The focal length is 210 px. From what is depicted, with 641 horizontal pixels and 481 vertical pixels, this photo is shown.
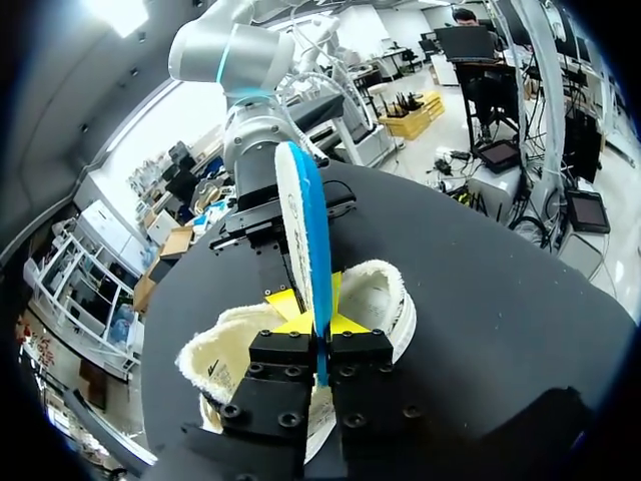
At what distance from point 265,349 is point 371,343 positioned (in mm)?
42

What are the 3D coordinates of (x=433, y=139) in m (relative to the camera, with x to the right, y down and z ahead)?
(1.064, -0.918, 1.692)

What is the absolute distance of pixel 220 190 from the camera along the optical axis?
125.6cm

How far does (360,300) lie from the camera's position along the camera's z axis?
0.186 m

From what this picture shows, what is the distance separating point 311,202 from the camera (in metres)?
0.076

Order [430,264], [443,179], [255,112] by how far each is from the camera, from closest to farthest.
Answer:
[430,264] → [255,112] → [443,179]

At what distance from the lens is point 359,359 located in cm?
7.1

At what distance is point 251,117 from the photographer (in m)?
0.210

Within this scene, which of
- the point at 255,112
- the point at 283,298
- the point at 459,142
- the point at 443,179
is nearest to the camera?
the point at 283,298

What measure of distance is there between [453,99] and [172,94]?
5.178m

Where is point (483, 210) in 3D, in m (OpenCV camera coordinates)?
(0.765, -0.115, 0.793)

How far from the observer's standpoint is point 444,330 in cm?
14.2

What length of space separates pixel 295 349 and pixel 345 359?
1.9 centimetres

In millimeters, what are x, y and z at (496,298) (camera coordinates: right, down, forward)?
(150, 55, 131)

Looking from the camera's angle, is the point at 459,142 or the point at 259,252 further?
the point at 459,142

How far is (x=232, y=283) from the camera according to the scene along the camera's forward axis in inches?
12.63

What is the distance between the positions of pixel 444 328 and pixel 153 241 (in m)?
4.473

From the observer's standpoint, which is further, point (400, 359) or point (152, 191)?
point (152, 191)

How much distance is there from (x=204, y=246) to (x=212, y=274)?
153mm

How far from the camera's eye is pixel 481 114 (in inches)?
43.65

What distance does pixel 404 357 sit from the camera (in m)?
0.144

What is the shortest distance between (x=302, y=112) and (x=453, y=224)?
4.052ft

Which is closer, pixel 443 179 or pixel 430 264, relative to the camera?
pixel 430 264
